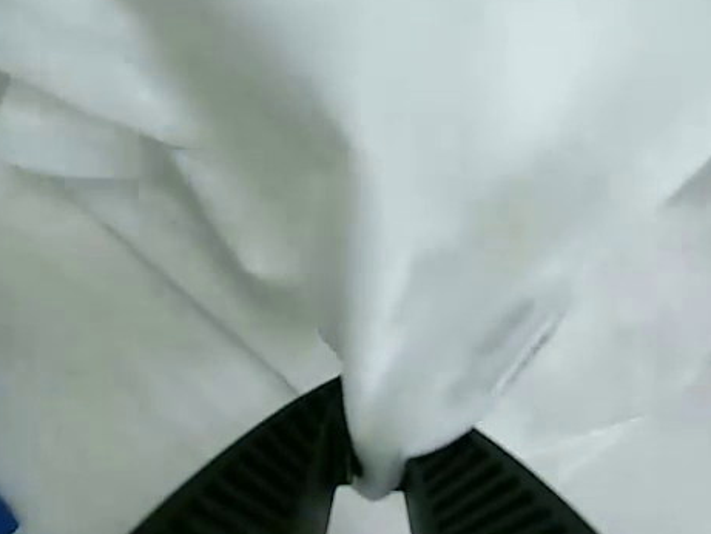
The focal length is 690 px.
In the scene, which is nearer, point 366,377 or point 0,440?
point 366,377

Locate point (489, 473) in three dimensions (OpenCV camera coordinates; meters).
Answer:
(0.020, 0.030, 0.100)

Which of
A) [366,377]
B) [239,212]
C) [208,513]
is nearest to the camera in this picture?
[208,513]

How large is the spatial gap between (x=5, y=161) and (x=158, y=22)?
4.5 cm

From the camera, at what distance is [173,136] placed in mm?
151

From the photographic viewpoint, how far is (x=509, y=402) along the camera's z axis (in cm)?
17.7

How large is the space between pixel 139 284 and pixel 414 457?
0.084 meters

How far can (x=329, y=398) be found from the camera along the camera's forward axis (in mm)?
123

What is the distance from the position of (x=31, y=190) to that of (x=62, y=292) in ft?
0.080

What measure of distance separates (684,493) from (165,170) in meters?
0.160

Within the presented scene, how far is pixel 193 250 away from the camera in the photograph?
16.1cm

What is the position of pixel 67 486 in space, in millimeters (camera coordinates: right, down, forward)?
(-76, 58, 190)

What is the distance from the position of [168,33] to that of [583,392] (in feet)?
0.418

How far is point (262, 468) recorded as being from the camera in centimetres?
10.3

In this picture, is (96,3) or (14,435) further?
(14,435)

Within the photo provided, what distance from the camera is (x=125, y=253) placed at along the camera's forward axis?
0.162m

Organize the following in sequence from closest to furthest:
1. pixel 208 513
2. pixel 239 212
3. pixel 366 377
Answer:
pixel 208 513, pixel 366 377, pixel 239 212

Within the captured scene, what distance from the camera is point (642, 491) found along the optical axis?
0.616 ft

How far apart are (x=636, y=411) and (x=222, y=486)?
0.399ft

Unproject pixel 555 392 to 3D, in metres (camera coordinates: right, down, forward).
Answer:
(0.052, 0.032, 0.176)

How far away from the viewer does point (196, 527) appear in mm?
90

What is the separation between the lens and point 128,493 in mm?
190
